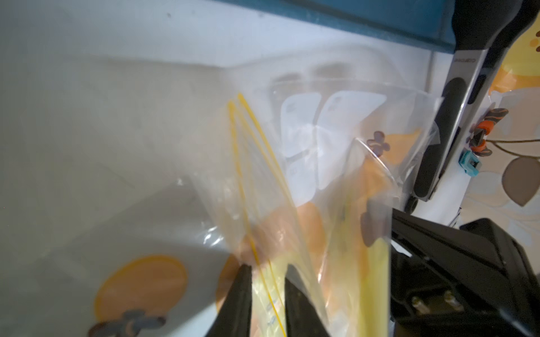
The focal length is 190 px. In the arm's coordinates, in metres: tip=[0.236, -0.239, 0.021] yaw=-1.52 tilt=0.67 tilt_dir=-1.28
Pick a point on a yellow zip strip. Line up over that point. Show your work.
Yellow zip strip: at (231, 107)
Spot straight below the gripper: (266, 270)
Error right in the picture ≈ -0.013 m
Error up in the picture ≈ 0.076 m
Picture right, in the arm's axes = (cos(yaw), sin(yaw)) = (cos(-1.52), sin(-1.52)) = (0.051, -0.999)
Picture up, in the arm's axes = (-sin(yaw), cos(yaw)) = (0.999, 0.051)
Move = error right × picture right + error up × picture up = -0.013 × (0.051, -0.999) + 0.076 × (0.999, 0.051) = (0.075, 0.017) m
New position = tip + move = (0.236, -0.239) + (0.075, 0.017) = (0.311, -0.222) m
Distance to move = √(0.075² + 0.017²) = 0.077 m
Lined up to begin with (within 0.02 m)? 0.077 ≥ 0.02, so no
